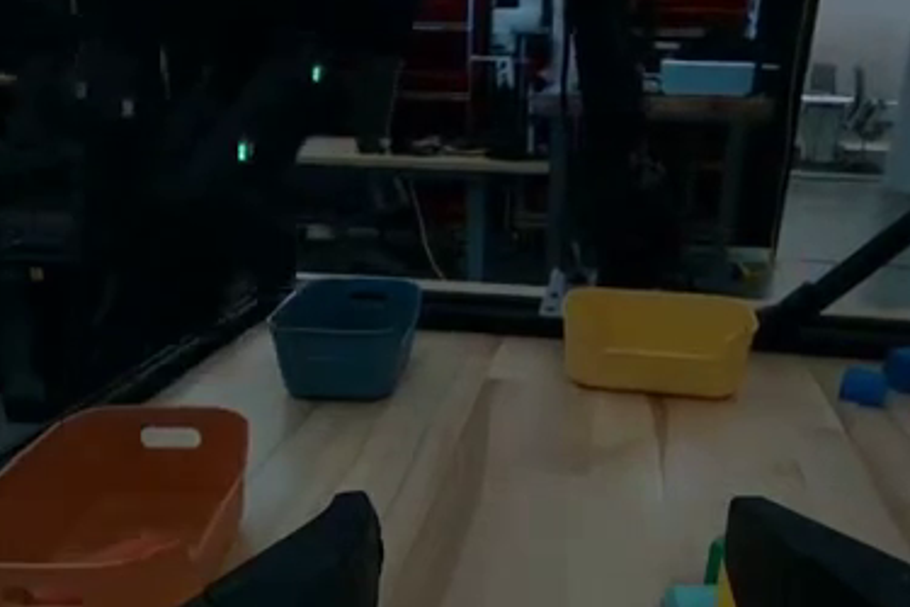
Determine whether the orange bin at pixel (88,540) is within 300 mm of the end-effector fingertips. (yes/no) no
